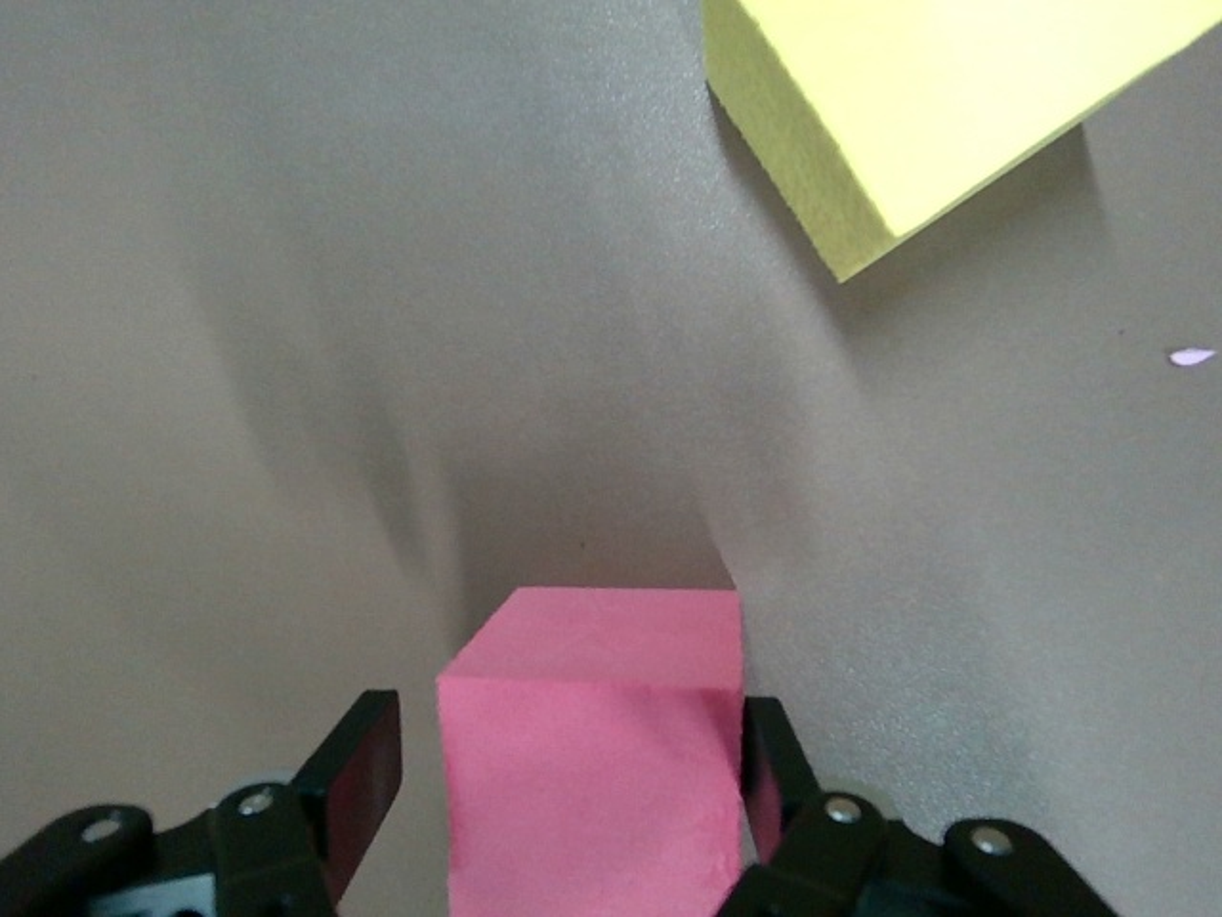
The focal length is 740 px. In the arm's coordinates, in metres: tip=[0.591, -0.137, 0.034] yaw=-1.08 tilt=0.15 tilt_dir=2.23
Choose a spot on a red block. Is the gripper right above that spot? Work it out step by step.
Red block: at (594, 767)
Going straight down, the gripper lands at: (570, 746)
Gap right in the picture ≈ 0.009 m
Gap up in the picture ≈ 0.009 m, after correcting for the viewing angle (in raw pixels, the point is below the landing spot)
Picture right, in the arm's axes = (cos(yaw), sin(yaw)) = (cos(-1.08), sin(-1.08)) = (0.471, -0.882)
Picture up, in the arm's axes = (-sin(yaw), cos(yaw)) = (0.882, 0.471)
Move = gap right × picture right + gap up × picture up = 0.009 × (0.471, -0.882) + 0.009 × (0.882, 0.471) = (0.012, -0.004) m
New position = tip + move = (0.591, -0.137) + (0.012, -0.004) = (0.603, -0.141) m
Length of the move = √(0.012² + (-0.004)²) = 0.013 m
Lined up (within 0.02 m)? 0.013 < 0.02, so yes
